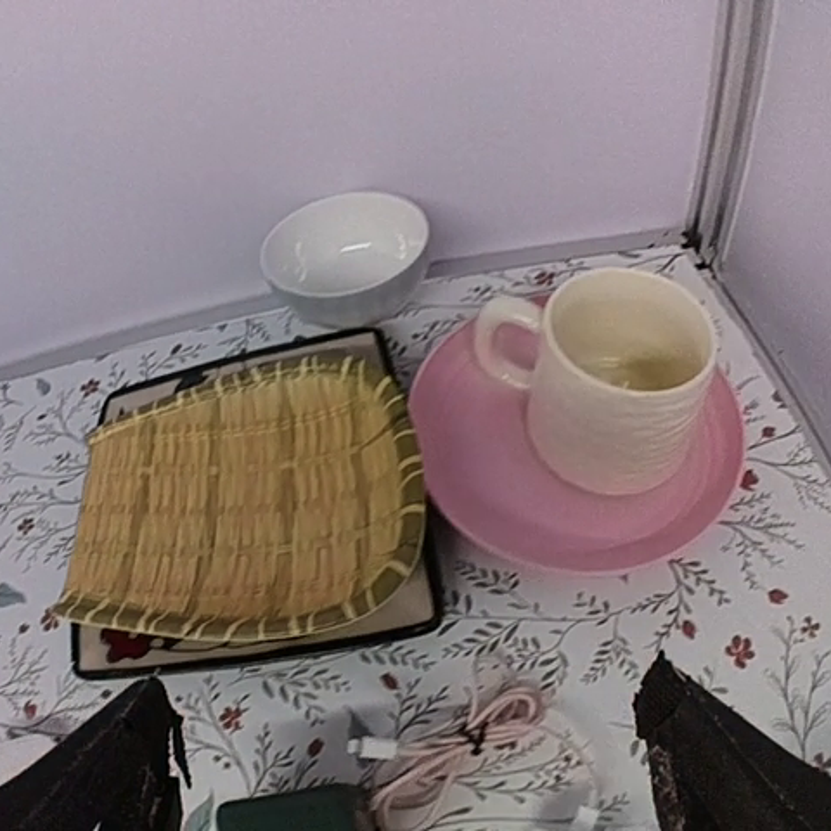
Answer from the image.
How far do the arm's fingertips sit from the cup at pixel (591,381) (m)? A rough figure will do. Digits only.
0.19

